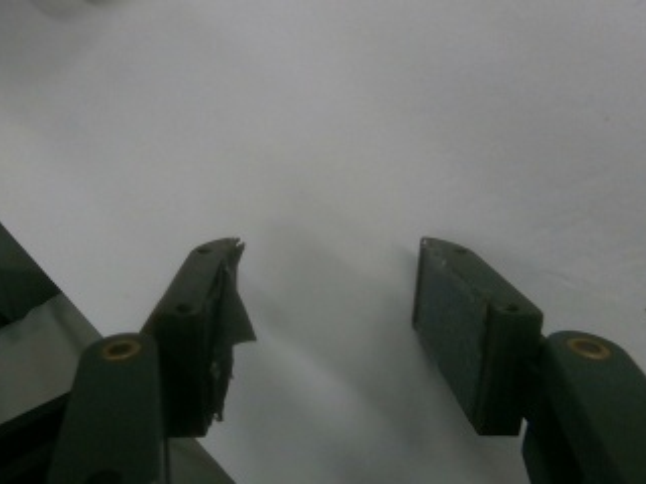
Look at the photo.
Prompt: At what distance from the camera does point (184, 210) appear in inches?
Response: 5 inches

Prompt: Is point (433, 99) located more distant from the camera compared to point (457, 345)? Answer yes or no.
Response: yes

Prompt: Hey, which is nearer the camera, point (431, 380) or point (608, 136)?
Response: point (431, 380)

